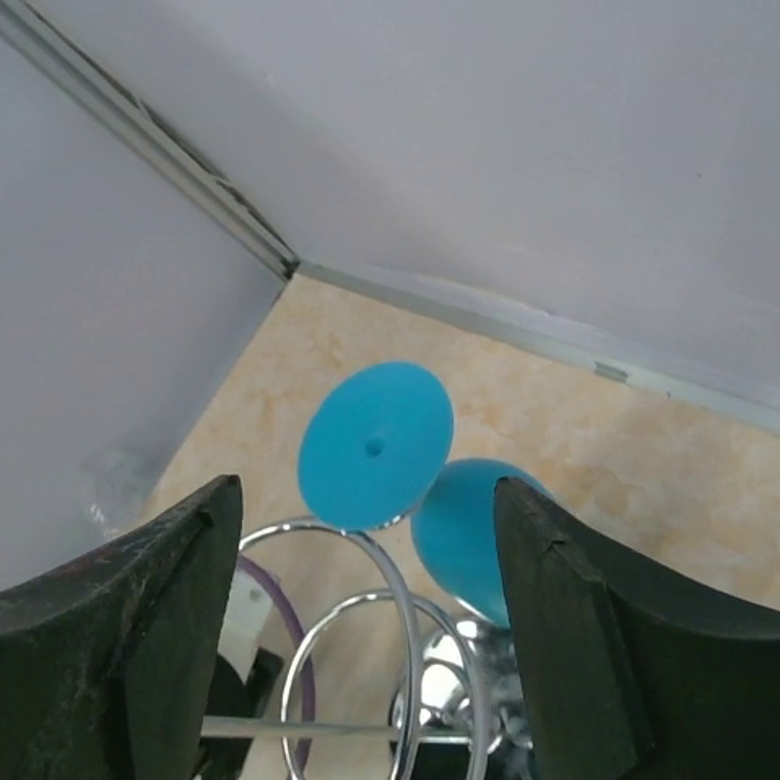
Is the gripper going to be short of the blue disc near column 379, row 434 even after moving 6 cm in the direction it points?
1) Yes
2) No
1) Yes
